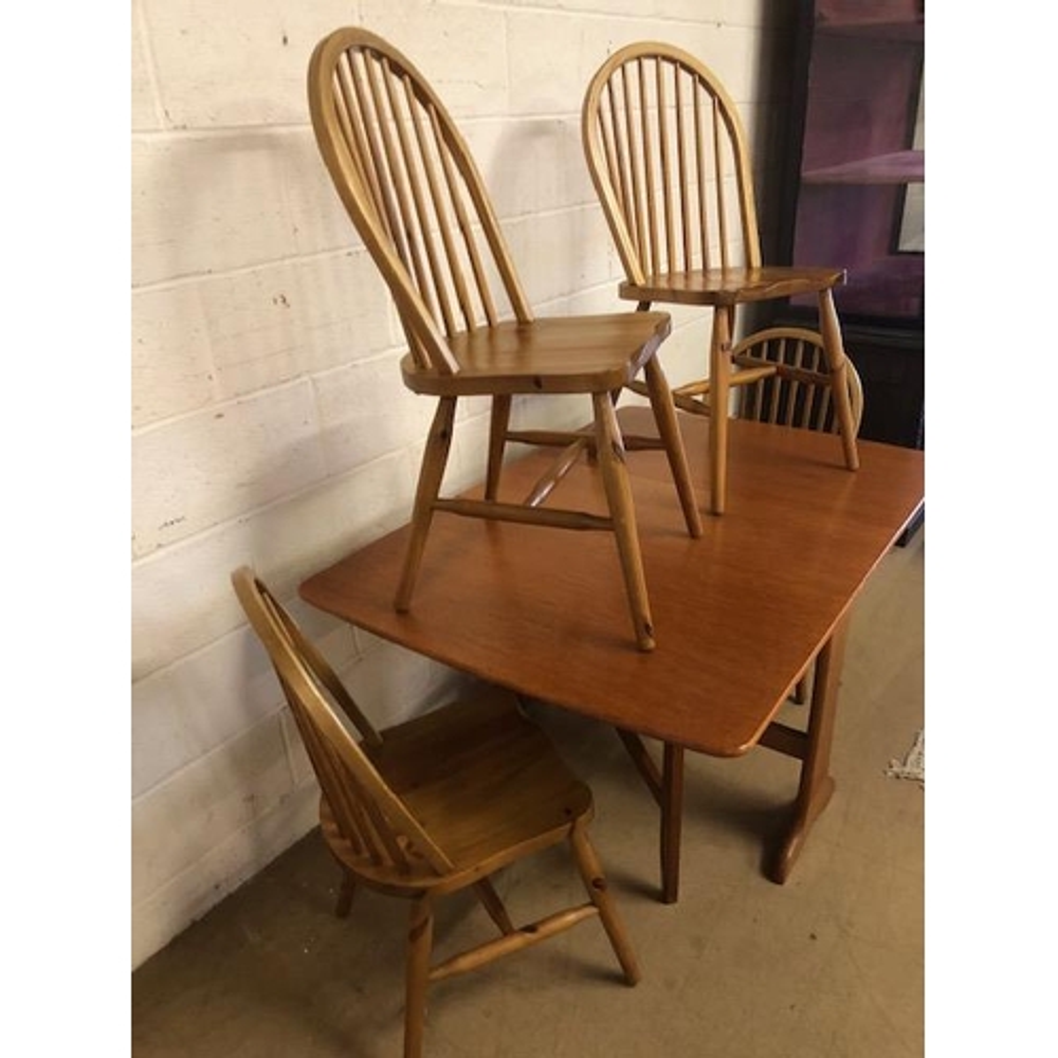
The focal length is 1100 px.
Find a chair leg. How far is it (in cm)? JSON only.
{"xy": [623, 515], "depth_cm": 146.2}
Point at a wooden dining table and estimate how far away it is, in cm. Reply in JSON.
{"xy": [695, 602], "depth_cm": 157.6}
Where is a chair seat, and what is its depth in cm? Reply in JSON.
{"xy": [546, 356], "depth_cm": 152.7}
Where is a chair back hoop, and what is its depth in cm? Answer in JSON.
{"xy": [411, 193], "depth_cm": 162.4}
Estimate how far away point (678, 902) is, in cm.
189.3
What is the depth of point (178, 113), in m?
1.523
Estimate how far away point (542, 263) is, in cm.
220.8
